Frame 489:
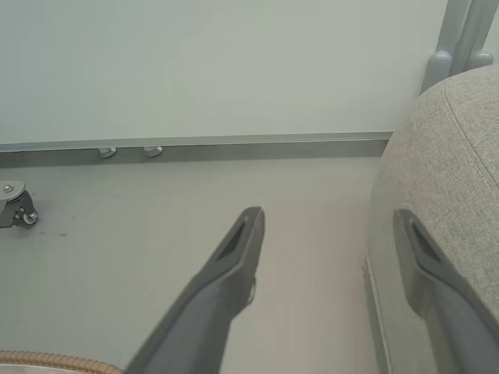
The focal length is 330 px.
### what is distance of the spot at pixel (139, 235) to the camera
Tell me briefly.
618 millimetres.

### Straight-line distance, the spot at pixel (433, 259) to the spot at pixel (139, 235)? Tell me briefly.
approx 595 millimetres

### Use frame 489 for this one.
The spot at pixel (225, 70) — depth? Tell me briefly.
It's roughly 556 millimetres from the lens.

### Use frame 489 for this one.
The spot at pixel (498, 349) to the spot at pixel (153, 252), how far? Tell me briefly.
~577 millimetres

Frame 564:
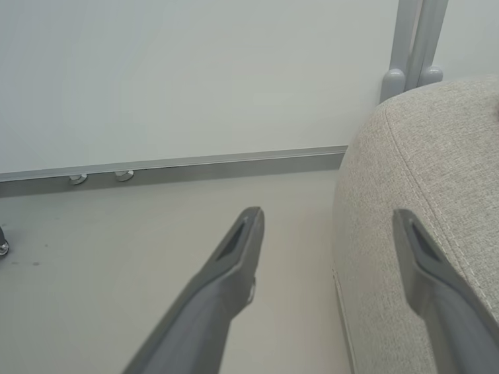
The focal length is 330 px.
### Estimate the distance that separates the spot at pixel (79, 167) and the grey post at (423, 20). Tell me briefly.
They're about 689 millimetres apart.

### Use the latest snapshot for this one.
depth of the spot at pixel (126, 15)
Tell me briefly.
It's roughly 508 millimetres from the lens.

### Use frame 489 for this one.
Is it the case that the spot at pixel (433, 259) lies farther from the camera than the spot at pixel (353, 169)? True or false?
false

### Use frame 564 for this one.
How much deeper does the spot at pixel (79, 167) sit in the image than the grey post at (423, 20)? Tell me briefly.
Just about 235 millimetres.

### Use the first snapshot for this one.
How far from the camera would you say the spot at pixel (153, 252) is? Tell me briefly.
Depth: 585 millimetres.

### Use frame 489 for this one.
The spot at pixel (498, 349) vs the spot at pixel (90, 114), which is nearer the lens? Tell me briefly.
The spot at pixel (498, 349) is nearer the lens.

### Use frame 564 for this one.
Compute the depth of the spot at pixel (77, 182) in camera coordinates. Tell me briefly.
I'd say 800 millimetres.

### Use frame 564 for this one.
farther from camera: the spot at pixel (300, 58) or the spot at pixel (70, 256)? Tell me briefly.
The spot at pixel (70, 256) lies farther out.

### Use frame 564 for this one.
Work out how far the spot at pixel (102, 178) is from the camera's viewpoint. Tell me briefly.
Roughly 808 millimetres.

